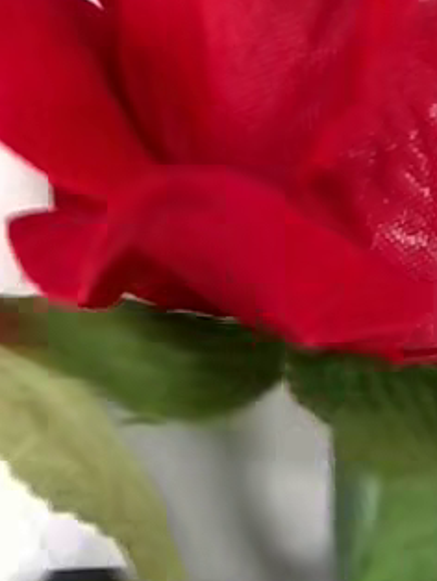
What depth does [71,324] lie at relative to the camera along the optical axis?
92 mm

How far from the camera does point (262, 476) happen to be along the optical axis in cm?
9.4

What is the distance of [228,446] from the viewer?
0.308 ft

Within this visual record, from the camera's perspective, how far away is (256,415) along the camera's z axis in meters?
0.093

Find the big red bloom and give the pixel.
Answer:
(367, 4)
